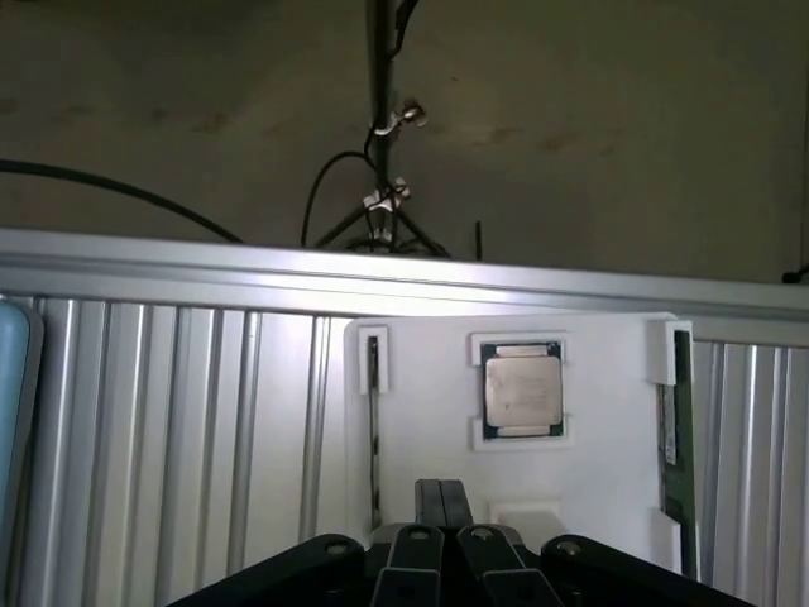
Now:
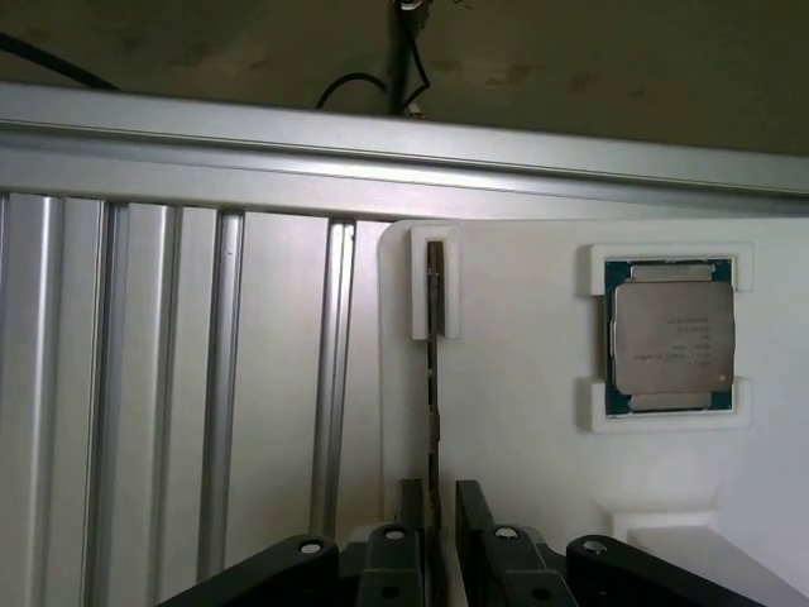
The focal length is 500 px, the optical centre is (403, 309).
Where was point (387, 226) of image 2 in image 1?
[349, 322]
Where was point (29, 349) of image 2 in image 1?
[128, 398]
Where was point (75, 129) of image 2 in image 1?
[159, 263]
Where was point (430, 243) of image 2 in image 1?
[370, 337]
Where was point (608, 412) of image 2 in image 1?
[485, 438]
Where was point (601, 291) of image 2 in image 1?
[478, 363]
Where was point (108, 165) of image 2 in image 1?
[178, 284]
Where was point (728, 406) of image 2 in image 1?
[561, 434]
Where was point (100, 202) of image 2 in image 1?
[173, 308]
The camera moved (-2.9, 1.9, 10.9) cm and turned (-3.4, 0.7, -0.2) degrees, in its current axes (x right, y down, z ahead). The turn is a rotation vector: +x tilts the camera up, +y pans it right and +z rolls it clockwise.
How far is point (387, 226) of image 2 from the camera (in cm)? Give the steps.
Match in image 1: (349, 322)
Lens distortion: small
Without the rotation = (349, 322) rotated by (3.4, -0.7, 0.2) degrees = (343, 292)
Shift in y = 292 - 226 = 66 px
Pixels from centre = 292 - 309 = -17 px
Depth = (focal length × move down - pixels from centre × move ahead) / shift = (500 × 1.9 - (-17) × 10.9) / 66 = (950 - (-185.3)) / 66 = 1135.3 / 66 = 17.2 cm
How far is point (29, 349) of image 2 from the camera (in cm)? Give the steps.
Match in image 1: (128, 398)
Lens distortion: small
Without the rotation = (128, 398) rotated by (3.4, -0.7, 0.2) degrees = (122, 367)
Shift in x = 122 - 29 = 93 px
Pixels from centre = 122 - 403 = -281 px
Depth = (focal length × move right - pixels from centre × move ahead) / shift = (500 × (-2.9) - (-281) × 10.9) / 93 = (-1450 - (-3062.9)) / 93 = 1612.9 / 93 = 17.3 cm
